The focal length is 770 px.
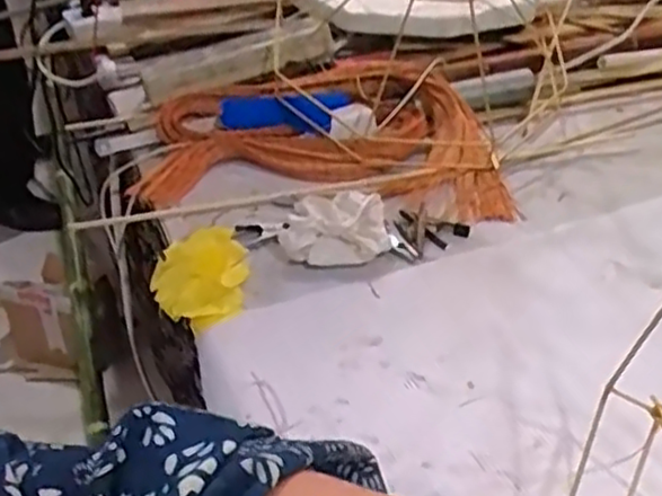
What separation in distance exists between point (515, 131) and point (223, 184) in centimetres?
33.5

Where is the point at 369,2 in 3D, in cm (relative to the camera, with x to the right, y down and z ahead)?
(4.7, -30.1, 94.0)

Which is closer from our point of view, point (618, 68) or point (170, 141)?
point (170, 141)

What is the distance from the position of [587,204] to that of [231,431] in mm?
584

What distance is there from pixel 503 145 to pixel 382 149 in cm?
13.7

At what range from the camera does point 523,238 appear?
0.717 metres

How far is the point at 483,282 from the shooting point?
2.172 feet

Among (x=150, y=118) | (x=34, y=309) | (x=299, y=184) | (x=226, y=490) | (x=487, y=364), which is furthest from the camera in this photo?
(x=34, y=309)

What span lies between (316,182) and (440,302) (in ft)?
0.739

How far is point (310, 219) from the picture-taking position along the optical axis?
0.676m

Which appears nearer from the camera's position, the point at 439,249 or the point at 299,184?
the point at 439,249

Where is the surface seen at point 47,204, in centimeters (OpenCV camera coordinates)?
(-80.8, -12.4, 222.0)

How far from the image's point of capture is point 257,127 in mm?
857

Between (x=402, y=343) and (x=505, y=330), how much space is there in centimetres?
8.5

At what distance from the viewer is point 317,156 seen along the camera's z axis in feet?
2.707

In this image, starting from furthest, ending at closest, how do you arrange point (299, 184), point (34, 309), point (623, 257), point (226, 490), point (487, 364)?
point (34, 309)
point (299, 184)
point (623, 257)
point (487, 364)
point (226, 490)

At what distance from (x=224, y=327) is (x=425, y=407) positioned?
178 millimetres

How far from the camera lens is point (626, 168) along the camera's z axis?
81.4 cm

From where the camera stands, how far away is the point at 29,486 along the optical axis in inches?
10.26

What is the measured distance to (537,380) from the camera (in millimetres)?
565

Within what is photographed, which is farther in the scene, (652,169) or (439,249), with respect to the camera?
(652,169)

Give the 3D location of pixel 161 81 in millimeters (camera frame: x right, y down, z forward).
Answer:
(-210, -206, 959)

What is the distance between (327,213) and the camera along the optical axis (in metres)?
0.685
